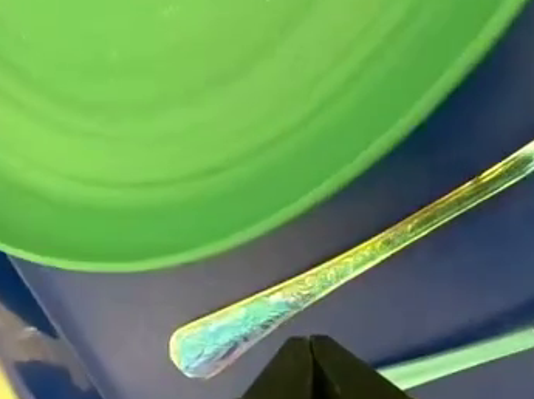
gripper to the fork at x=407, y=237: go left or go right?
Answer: right
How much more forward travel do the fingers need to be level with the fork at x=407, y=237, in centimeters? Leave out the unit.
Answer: 3.8
